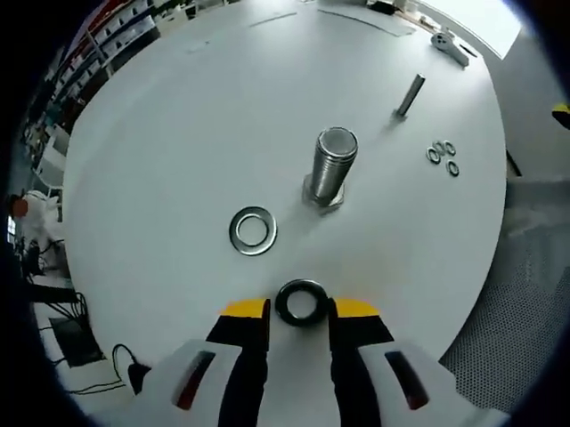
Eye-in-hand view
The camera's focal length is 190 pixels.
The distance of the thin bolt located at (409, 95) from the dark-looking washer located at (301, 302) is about 8.3 in.
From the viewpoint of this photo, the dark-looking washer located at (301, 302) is 4.9 in away.
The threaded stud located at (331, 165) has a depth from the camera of 3.3 in.
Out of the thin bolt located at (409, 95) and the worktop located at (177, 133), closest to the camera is the thin bolt.
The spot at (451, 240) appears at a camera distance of 5.2 in.
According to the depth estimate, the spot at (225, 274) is 5.1 in from the camera.
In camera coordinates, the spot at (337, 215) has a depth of 5.5 in.
